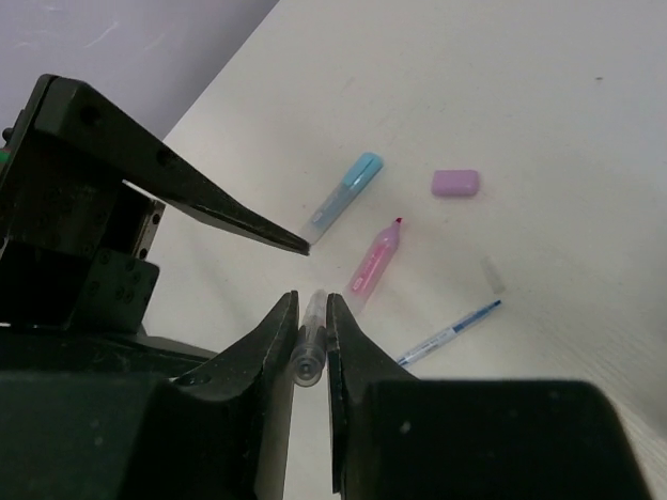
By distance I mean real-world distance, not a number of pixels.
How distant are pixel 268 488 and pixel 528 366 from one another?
0.293 m

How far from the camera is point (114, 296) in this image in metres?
0.200

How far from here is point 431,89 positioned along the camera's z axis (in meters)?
0.459

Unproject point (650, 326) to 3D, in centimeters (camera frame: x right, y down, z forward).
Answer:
(22.2, 5.4, 29.1)

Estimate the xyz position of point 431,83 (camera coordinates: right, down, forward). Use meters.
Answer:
(0.108, -0.183, 0.462)

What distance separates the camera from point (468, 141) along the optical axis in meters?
0.413

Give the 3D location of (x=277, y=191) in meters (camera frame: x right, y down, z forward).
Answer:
(-0.069, -0.072, 0.518)

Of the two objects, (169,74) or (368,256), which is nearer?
(368,256)

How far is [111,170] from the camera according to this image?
161 millimetres

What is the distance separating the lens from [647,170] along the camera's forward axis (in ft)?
1.072

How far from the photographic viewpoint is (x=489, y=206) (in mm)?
379

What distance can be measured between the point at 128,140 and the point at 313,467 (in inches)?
12.72

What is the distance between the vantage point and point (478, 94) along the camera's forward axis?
1.402ft

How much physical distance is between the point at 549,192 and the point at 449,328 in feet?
0.474

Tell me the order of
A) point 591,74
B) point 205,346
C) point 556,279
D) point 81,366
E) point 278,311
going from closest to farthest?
point 278,311
point 81,366
point 556,279
point 591,74
point 205,346

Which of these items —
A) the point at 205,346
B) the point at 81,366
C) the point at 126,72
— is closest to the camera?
the point at 81,366

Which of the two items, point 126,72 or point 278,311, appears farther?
point 126,72

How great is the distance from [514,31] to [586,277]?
27.2cm

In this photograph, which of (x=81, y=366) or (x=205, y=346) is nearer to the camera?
(x=81, y=366)

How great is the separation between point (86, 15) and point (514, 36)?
563 millimetres

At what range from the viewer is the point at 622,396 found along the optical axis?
0.930 ft

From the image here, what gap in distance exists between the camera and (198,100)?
68.5cm

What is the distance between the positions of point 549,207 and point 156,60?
621 mm
